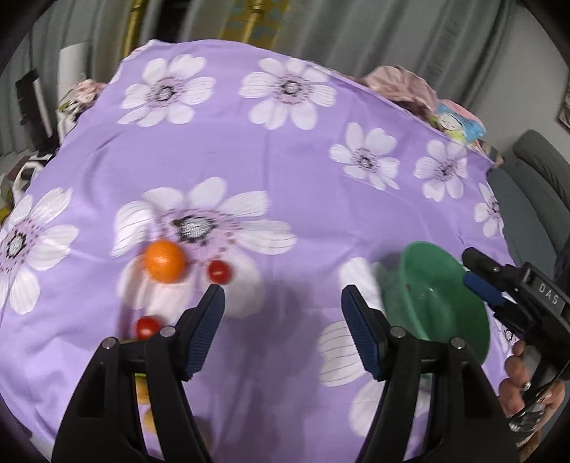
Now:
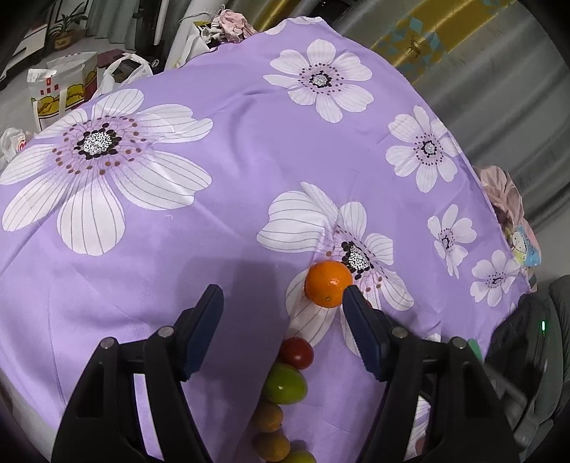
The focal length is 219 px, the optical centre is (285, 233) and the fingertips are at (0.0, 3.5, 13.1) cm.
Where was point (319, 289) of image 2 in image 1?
[151, 269]
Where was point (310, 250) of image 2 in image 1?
[138, 242]
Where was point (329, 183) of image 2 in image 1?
[179, 177]
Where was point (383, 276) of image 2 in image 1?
[233, 230]
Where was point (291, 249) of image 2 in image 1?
[128, 249]
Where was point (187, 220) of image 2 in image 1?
[68, 264]
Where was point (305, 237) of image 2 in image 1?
[136, 233]
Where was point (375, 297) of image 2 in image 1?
[239, 253]
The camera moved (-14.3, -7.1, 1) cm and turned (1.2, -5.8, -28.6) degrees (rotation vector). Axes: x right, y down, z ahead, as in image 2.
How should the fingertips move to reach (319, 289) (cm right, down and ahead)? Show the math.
Same point in image 1: (151, 269)
Lens distortion: too large to triangulate
Depth by eye ~ 18.2 cm
Right of the camera = (x - centre x) * depth / focal length = (319 - 285) * 18.2 / 219 = 2.8 cm
Down from the camera = (y - centre y) * depth / focal length = (289 - 233) * 18.2 / 219 = 4.7 cm
Offset = (right, down, depth) - fingertips = (2.8, 4.7, 18.2) - (0.0, 3.5, 13.1) = (2.8, 1.2, 5.1) cm
Between the fingers? no
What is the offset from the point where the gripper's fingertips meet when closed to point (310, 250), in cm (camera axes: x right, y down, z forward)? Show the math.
Same point in image 1: (138, 242)
Lens distortion: too large to triangulate
Depth by eye ~ 19.6 cm
Right of the camera = (x - centre x) * depth / focal length = (310 - 285) * 19.6 / 219 = 2.2 cm
Down from the camera = (y - centre y) * depth / focal length = (250 - 233) * 19.6 / 219 = 1.5 cm
Offset = (right, down, depth) - fingertips = (2.2, 1.5, 19.6) - (0.0, 3.5, 13.1) = (2.2, -2.0, 6.5) cm
Between the fingers? no
